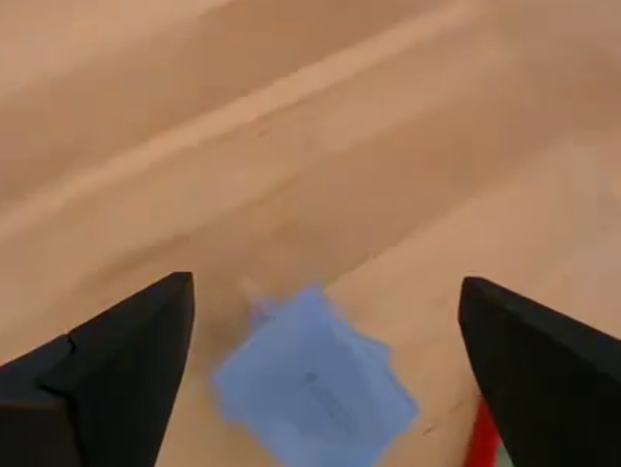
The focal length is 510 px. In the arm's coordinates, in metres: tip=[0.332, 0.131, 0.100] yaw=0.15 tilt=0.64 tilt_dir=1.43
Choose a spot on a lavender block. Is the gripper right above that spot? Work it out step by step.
Lavender block: pixel (311, 388)
Where the gripper would land: (274, 311)
Error right in the picture ≈ 0.012 m
Error up in the picture ≈ -0.023 m
Picture right, in the arm's axes = (cos(yaw), sin(yaw)) = (cos(0.15), sin(0.15)) = (0.989, 0.149)
Picture up, in the arm's axes = (-sin(yaw), cos(yaw)) = (-0.149, 0.989)
Move = error right · picture right + error up · picture up = 0.012 · (0.989, 0.149) + (-0.023) · (-0.149, 0.989) = (0.015, -0.021) m
Target = tip + move = (0.332, 0.131) + (0.015, -0.021) = (0.347, 0.110) m
Length of the move = √(0.015² + (-0.021)²) = 0.026 m
Lined up (within 0.02 m)? 0.026 ≥ 0.02, so no
